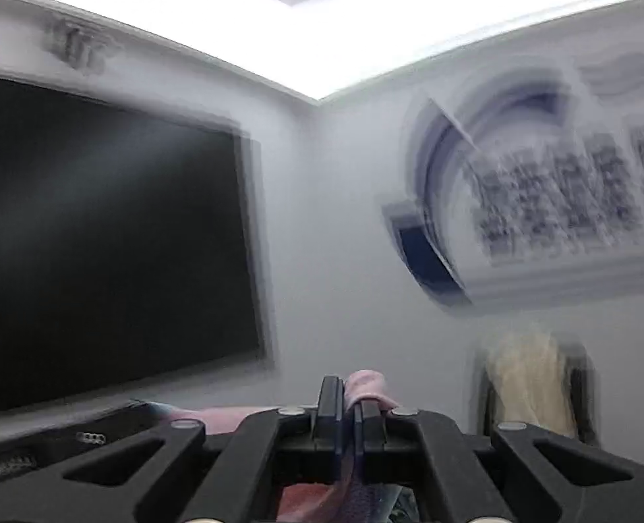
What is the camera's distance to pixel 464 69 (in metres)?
2.020

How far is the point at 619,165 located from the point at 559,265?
1.525 ft

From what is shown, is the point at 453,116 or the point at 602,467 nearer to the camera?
the point at 602,467

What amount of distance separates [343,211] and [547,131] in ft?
3.384

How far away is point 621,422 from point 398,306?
1094 millimetres

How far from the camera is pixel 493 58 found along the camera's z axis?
1.941 meters

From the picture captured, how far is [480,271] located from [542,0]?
120.3cm

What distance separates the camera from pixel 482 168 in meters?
1.968

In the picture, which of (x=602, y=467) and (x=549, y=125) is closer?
(x=602, y=467)

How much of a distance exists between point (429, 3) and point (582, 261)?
4.363ft

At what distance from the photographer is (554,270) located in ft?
5.801

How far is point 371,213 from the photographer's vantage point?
228.7 cm

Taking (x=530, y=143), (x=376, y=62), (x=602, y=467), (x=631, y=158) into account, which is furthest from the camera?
(x=376, y=62)

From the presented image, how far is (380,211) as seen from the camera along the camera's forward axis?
225.8cm

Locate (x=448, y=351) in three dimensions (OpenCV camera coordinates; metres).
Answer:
(0.535, 0.382, 2.015)

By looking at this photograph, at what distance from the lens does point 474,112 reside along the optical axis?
1.989 meters

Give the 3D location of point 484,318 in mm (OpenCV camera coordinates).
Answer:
(663, 232, 1922)

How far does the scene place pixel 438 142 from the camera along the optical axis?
6.889ft

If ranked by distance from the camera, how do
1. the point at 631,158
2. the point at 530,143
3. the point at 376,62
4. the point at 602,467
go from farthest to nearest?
1. the point at 376,62
2. the point at 530,143
3. the point at 631,158
4. the point at 602,467

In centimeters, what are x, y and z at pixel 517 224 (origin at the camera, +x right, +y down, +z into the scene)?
(78.3, -15.0, 186.9)

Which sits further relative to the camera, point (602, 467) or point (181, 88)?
point (181, 88)

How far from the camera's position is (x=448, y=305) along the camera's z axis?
6.669ft

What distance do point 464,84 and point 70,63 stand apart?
1.625m
